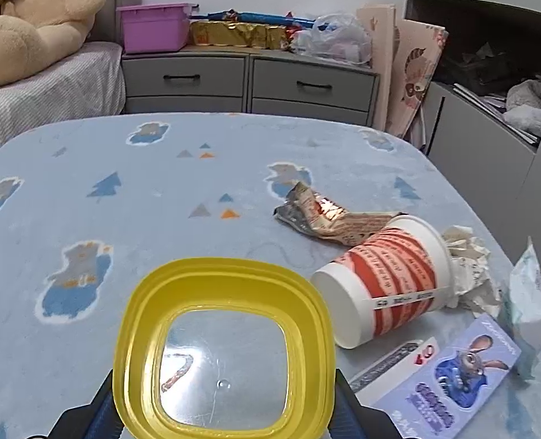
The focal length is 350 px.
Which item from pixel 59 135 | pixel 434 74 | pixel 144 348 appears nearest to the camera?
pixel 144 348

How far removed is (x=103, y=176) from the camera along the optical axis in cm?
36.5

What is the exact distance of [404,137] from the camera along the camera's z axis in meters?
1.40

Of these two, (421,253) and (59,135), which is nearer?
(421,253)

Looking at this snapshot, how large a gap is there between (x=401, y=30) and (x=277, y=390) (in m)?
1.63

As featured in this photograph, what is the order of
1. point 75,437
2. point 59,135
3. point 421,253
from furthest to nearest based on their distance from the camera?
point 59,135, point 421,253, point 75,437

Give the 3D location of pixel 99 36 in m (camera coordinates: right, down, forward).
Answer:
(-0.605, -0.744, 1.112)

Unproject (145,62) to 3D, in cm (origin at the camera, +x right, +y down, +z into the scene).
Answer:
(-41.7, -58.7, 112.6)

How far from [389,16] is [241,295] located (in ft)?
4.29

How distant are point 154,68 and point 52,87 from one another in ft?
1.65

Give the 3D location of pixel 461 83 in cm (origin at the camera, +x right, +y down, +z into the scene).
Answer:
(72.3, -54.8, 112.5)

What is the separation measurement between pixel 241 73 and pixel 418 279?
1159 mm

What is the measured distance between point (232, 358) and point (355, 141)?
0.42m

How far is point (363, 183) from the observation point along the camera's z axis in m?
0.41

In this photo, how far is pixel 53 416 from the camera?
0.15 metres

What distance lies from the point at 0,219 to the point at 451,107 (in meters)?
1.26

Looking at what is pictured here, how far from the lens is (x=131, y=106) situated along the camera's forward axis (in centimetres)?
121.1

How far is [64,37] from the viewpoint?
0.82m

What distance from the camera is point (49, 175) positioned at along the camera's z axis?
0.37 meters

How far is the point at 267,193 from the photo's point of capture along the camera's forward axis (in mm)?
362

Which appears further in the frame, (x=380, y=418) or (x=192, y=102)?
(x=192, y=102)

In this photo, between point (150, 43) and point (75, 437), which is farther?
point (150, 43)

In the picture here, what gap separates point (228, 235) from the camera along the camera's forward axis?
297 mm
